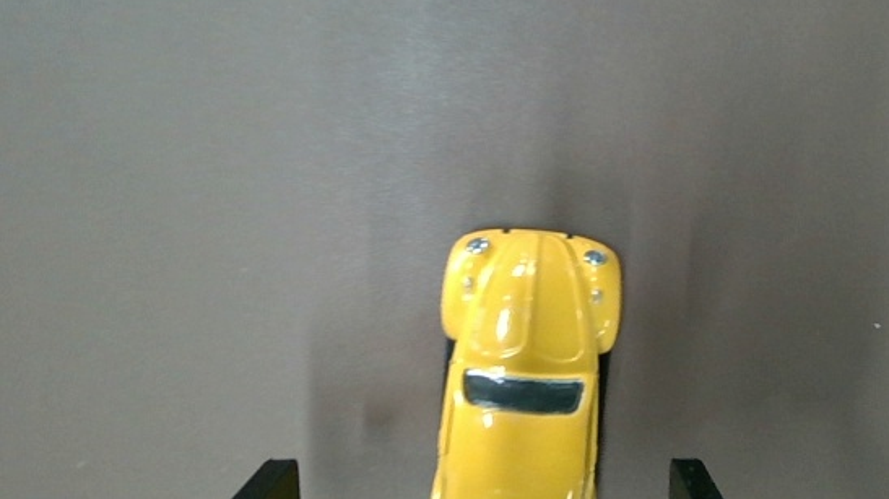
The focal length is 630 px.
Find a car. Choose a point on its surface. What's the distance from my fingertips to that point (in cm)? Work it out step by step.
Where the fingertips would meet: at (485, 474), depth ≈ 16.4 cm
Car: at (520, 410), depth ≈ 15.1 cm
Forward = object depth - fingertip depth = 15.1 - 16.4 = -1.3 cm
Right of the fingertips ≈ 0.9 cm
Down from the fingertips ≈ -2.0 cm
Distance = sqrt(forward^2 + right^2 + down^2) = sqrt((-1.3)^2 + 0.9^2 + (-2.0)^2) = 2.5 cm
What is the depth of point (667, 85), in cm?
17.5
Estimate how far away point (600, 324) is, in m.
0.161
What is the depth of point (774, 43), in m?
0.173
